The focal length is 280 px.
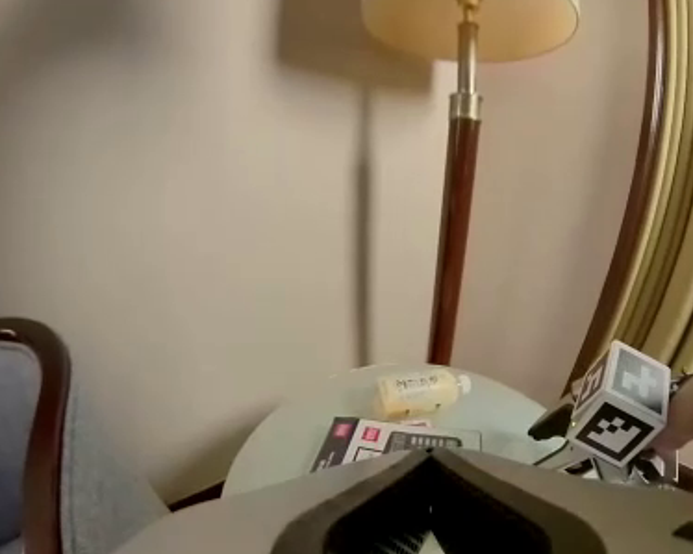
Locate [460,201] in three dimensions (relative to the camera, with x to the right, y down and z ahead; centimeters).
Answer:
(22.2, -15.9, 52.8)

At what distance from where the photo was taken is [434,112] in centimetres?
79.4

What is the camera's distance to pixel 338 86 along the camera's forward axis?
61.5 cm

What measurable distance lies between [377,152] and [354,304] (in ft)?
1.42

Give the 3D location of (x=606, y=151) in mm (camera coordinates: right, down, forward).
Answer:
(614, -345, 480)

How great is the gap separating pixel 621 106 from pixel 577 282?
19.15 inches

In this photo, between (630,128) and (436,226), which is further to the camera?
(436,226)

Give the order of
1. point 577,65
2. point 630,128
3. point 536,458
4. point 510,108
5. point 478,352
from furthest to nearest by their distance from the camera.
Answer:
1. point 478,352
2. point 510,108
3. point 577,65
4. point 630,128
5. point 536,458

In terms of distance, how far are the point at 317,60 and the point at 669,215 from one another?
917 mm

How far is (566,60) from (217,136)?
2.845 feet

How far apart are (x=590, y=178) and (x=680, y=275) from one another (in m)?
0.34

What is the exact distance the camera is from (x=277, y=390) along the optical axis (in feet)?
2.48

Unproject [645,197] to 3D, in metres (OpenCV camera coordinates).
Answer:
(0.683, -0.221, 0.418)

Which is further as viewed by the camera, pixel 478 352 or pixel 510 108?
pixel 478 352

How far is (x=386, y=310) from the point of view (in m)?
0.93

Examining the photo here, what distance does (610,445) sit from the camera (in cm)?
13.3

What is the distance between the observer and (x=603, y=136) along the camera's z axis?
48.0 cm

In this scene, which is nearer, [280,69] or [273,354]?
[280,69]

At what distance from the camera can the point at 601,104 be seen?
0.47m

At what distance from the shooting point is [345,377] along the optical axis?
0.46 metres

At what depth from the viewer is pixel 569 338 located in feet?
2.03

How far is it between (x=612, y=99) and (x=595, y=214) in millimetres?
310

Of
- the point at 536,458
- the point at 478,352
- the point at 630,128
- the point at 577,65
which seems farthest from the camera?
the point at 478,352
